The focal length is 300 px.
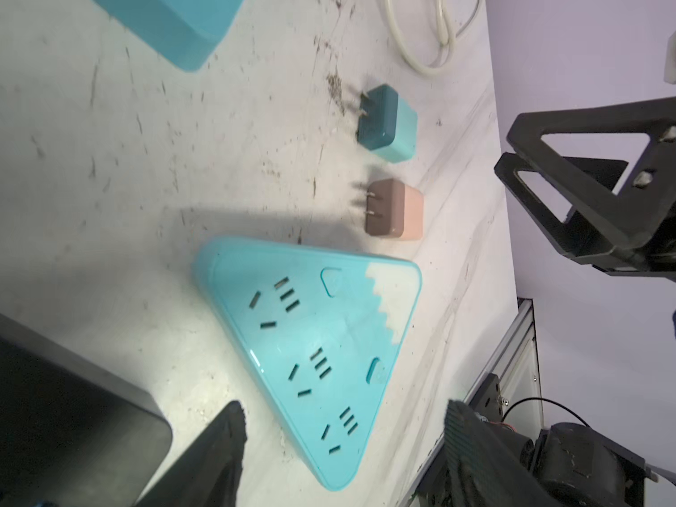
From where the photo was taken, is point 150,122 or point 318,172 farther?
point 318,172

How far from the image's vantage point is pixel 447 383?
1.094 feet

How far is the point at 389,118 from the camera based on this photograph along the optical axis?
0.723ft

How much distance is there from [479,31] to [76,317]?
518mm

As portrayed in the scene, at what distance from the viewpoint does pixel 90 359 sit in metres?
0.128

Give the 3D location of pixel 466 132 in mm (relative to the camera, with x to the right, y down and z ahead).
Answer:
(165, -145, 375)

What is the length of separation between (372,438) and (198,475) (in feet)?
0.688

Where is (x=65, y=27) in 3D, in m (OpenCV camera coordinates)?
(-0.106, -0.083, 0.121)

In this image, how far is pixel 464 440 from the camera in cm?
8.4

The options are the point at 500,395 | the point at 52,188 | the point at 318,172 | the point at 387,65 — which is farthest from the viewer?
the point at 500,395

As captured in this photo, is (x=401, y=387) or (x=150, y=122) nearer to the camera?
(x=150, y=122)

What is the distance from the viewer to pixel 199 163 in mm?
156

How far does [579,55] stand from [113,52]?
1.854ft

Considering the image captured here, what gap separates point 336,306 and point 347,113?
14.2 centimetres

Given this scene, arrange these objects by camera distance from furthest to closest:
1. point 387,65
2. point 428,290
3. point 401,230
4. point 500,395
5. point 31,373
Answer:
1. point 500,395
2. point 428,290
3. point 387,65
4. point 401,230
5. point 31,373

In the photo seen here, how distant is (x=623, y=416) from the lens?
1.746ft

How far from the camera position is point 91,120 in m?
0.127

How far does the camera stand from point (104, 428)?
106 millimetres

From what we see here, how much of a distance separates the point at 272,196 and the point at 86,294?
9.7cm

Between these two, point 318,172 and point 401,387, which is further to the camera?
point 401,387

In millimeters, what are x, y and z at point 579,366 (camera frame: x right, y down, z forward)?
(457, 199, 553)

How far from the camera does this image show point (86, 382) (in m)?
0.103
